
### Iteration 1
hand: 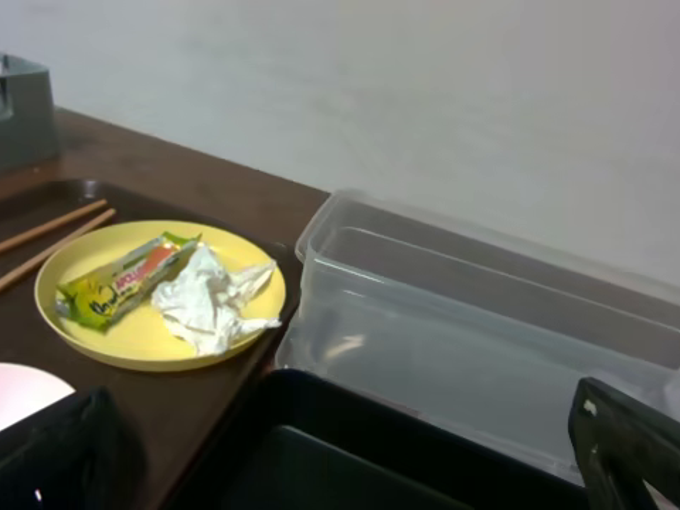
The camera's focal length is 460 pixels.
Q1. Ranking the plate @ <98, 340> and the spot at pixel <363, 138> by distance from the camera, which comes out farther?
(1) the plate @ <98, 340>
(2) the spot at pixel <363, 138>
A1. 2

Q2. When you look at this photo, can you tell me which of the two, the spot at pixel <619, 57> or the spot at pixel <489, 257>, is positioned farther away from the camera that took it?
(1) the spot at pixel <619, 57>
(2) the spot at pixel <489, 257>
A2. 1


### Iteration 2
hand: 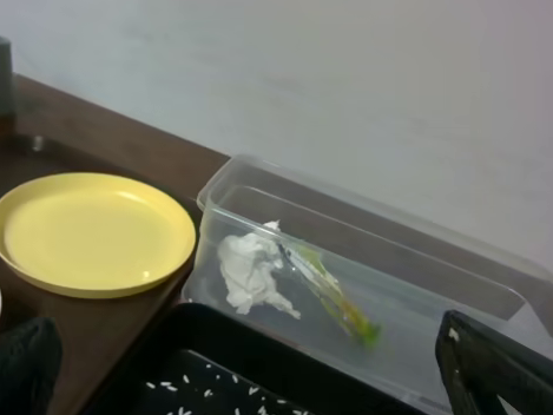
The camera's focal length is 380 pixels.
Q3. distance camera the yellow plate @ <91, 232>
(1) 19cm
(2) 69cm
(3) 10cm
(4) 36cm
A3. 4


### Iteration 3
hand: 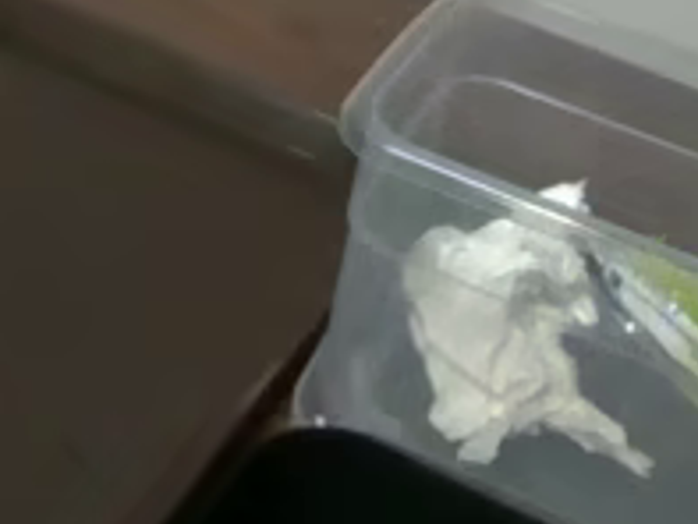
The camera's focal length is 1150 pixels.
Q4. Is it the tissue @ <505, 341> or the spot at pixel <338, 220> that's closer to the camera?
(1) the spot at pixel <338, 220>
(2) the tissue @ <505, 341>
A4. 2

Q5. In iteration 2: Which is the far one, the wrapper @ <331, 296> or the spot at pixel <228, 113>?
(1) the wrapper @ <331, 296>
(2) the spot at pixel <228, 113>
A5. 2

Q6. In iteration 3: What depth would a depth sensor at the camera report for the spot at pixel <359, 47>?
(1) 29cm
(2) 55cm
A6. 2

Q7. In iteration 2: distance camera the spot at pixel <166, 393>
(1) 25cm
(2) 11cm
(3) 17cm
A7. 1

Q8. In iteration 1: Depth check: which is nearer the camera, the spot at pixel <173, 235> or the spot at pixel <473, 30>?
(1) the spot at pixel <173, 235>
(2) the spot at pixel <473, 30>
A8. 1

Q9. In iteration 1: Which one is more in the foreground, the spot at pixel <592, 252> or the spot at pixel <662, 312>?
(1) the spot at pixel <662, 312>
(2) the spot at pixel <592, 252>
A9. 1

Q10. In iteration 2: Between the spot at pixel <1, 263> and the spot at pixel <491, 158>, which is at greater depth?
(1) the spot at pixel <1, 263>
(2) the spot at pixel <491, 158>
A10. 2

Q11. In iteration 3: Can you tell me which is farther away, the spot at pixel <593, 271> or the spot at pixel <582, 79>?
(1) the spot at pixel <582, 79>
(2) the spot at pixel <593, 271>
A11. 1

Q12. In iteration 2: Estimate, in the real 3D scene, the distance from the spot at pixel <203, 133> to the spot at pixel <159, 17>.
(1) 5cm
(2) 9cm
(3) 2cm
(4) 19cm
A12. 4

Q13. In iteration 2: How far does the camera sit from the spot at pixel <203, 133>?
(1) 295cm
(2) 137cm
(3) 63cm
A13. 3

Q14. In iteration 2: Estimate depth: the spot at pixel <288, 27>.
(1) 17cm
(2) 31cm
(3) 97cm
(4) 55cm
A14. 4

